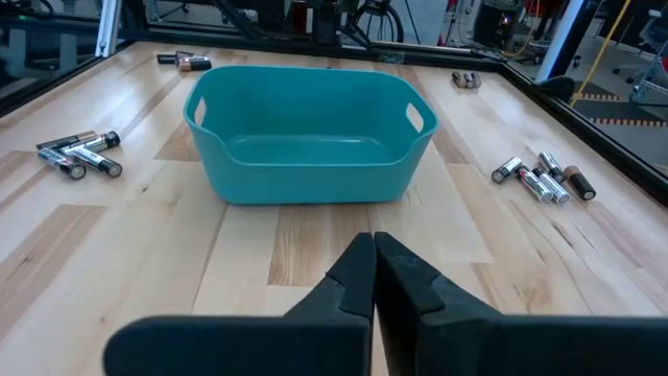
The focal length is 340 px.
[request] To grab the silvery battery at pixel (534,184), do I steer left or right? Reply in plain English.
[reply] The side of the gripper that the silvery battery at pixel (534,184) is on is the right.
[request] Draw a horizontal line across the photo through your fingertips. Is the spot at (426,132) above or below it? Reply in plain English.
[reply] The spot at (426,132) appears above the fingertips in the photo.
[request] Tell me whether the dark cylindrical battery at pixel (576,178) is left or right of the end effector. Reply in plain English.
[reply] From the hand's current position, the dark cylindrical battery at pixel (576,178) is to the right.
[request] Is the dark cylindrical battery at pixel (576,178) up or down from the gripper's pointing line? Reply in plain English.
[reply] To aim directly at the dark cylindrical battery at pixel (576,178), the end effector must shift, in its own frame, down.
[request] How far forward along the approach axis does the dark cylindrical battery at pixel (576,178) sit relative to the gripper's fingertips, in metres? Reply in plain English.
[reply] For the fingertips to be even with the dark cylindrical battery at pixel (576,178), the arm must advance 0.252 metres.
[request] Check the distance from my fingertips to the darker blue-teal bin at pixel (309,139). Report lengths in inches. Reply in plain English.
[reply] Measured at the fingertips, my distance to the darker blue-teal bin at pixel (309,139) is 11.7 inches.
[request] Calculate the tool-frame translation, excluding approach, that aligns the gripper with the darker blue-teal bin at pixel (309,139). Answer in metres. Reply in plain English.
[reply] To line the gripper up with the darker blue-teal bin at pixel (309,139) in its own frame, it should move 0.042 metres left and 0.027 metres down.
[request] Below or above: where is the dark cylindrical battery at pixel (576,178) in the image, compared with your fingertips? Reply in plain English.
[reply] In the image, the dark cylindrical battery at pixel (576,178) is above the fingertips.
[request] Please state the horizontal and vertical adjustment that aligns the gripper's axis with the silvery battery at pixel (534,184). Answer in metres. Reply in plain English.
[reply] Aligning the claw with the silvery battery at pixel (534,184) in the end effector's frame takes 0.195 metres right and 0.061 metres down.
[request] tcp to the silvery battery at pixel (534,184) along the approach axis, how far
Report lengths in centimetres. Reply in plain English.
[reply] Counting only the direction the gripper points, the silvery battery at pixel (534,184) is ahead of the jaw tips by 23.5 centimetres.
